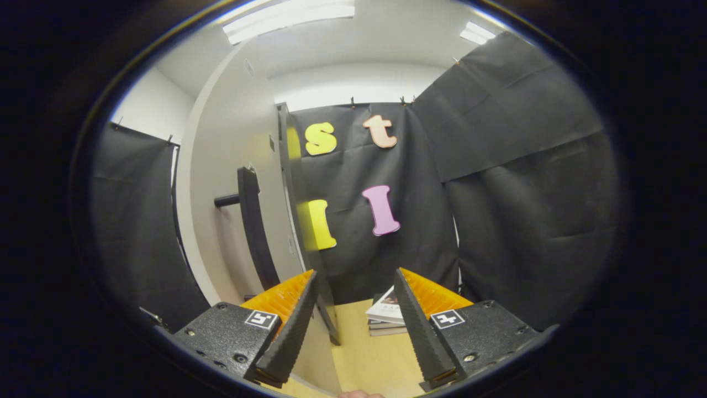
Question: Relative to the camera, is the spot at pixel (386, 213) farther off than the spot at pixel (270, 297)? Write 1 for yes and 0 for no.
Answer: 1

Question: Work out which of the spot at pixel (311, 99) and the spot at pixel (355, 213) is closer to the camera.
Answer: spot at pixel (355, 213)

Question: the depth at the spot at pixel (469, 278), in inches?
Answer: 32.6

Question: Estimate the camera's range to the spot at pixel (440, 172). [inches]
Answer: 38.6

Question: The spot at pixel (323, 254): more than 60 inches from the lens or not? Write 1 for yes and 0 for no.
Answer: 0

